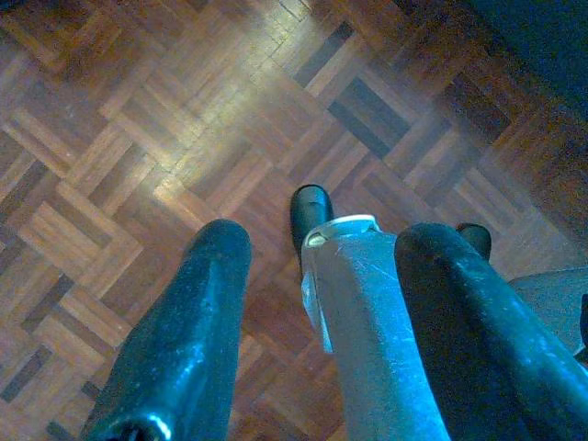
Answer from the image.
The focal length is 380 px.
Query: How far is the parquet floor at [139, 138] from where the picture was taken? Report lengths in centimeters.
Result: 62.2 centimeters
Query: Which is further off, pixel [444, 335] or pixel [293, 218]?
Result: pixel [293, 218]
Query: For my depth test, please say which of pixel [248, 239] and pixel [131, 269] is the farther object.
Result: pixel [131, 269]
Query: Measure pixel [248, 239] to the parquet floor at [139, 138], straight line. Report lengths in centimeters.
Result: 59.5 centimeters
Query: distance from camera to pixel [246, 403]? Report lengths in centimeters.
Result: 67.4 centimeters
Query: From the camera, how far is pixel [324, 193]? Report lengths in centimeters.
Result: 63.0 centimeters
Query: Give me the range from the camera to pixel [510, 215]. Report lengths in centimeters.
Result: 65.2 centimeters
